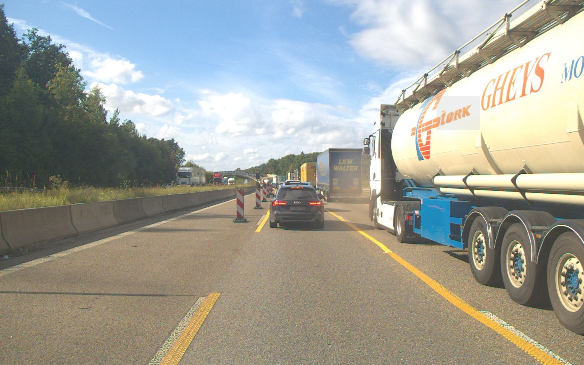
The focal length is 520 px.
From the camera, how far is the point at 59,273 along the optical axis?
8.51m

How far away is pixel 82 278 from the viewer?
8.23 meters

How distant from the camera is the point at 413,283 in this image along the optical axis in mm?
8023

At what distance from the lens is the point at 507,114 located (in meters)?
7.04

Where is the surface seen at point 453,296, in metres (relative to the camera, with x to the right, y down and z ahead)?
(2.24, 1.51, 7.16)

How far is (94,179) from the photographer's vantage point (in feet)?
245

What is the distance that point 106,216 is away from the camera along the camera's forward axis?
17108mm

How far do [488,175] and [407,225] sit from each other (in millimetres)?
4672

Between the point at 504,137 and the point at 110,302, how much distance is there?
5743 mm

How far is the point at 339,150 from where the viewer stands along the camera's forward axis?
3929cm

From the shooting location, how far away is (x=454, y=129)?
9270 millimetres

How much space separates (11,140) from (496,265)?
56.2 meters

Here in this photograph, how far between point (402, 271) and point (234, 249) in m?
4.25

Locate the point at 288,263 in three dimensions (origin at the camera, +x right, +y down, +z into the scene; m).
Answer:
(-0.06, 1.48, 9.88)

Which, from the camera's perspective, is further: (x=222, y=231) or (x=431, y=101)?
(x=222, y=231)

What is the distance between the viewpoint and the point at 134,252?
11279 mm

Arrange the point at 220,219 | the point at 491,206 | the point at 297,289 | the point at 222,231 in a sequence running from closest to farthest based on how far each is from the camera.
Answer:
the point at 297,289, the point at 491,206, the point at 222,231, the point at 220,219

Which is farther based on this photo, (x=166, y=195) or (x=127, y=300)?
(x=166, y=195)

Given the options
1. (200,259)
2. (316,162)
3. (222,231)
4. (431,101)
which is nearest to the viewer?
(200,259)

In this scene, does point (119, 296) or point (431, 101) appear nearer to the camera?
point (119, 296)

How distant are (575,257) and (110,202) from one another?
50.2 ft

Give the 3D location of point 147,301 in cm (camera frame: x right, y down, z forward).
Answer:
(-187, 147, 671)

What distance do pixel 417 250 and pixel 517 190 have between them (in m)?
4.86
